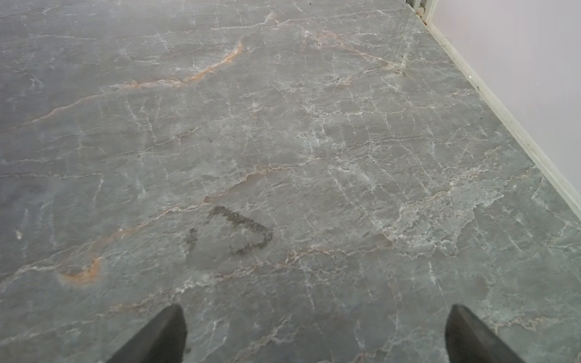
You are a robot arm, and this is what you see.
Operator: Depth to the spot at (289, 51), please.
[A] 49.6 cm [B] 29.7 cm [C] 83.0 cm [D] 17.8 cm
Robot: [B] 29.7 cm
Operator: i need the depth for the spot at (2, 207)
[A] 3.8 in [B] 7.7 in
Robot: [B] 7.7 in
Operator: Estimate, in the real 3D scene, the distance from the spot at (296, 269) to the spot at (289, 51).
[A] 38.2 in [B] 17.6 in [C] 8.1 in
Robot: [C] 8.1 in
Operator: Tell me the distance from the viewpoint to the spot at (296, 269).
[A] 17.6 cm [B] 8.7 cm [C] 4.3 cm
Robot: [A] 17.6 cm
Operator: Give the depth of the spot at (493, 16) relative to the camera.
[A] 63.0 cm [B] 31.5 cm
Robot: [B] 31.5 cm
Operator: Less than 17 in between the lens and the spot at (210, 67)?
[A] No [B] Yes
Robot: [B] Yes
